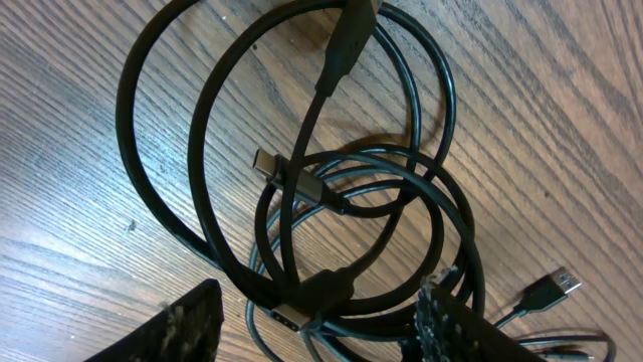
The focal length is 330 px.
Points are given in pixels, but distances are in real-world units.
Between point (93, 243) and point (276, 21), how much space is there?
0.165 m

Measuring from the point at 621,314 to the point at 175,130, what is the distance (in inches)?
14.50

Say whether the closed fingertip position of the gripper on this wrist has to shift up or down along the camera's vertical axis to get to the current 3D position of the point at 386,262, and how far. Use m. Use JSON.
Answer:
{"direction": "down", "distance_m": 0.020}

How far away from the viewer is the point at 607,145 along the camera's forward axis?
0.182m

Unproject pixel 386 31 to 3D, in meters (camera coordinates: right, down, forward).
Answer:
(0.028, -0.065, 0.141)

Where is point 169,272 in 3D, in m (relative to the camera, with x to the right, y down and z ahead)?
(-0.097, 0.057, 0.206)

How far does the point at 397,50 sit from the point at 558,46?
0.077m

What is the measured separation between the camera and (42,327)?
22.5cm

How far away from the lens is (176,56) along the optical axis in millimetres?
140

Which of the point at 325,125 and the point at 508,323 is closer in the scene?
the point at 325,125

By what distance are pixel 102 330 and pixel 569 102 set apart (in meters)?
0.327

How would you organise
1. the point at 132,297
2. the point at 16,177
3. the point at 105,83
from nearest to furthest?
the point at 105,83
the point at 16,177
the point at 132,297

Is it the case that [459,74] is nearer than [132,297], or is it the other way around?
[459,74]

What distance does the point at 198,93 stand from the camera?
5.87 inches

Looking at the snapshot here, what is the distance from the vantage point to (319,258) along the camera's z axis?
8.30 inches

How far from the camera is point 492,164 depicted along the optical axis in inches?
7.20

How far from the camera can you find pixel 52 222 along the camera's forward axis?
0.180m

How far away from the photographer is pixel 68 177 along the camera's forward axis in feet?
0.546

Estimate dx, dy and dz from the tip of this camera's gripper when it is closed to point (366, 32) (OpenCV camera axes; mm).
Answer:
(16, -84, 15)

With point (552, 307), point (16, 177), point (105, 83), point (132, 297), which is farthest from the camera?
point (552, 307)

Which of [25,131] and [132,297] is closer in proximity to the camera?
[25,131]

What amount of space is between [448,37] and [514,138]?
6.9cm

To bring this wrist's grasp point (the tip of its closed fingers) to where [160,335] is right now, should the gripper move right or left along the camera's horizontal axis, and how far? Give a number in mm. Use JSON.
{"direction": "left", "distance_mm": 30}

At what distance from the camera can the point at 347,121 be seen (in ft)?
0.532

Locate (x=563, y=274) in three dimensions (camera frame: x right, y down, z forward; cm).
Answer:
(17.7, 6.8, 23.8)

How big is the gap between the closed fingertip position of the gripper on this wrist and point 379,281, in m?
0.142

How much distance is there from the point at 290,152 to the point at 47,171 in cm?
12.4
